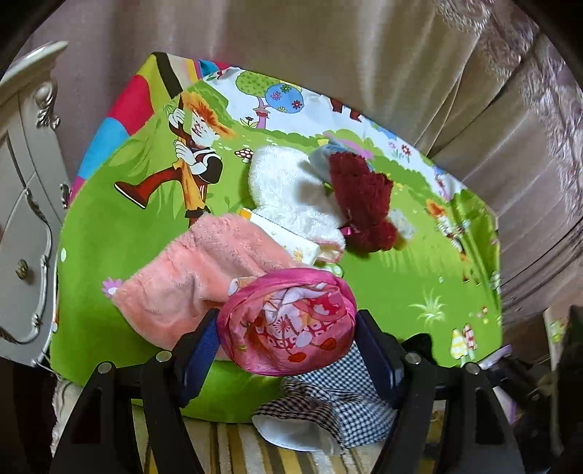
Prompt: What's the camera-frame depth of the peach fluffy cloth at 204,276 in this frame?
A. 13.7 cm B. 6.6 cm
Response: A

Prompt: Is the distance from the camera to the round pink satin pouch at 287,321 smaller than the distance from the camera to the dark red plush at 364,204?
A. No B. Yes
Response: B

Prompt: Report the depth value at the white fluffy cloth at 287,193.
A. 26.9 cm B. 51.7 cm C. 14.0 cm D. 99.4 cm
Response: A

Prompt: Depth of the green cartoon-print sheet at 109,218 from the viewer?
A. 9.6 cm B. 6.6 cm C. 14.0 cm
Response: C

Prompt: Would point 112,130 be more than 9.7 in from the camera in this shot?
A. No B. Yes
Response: A

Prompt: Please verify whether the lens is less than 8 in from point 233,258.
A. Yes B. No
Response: A

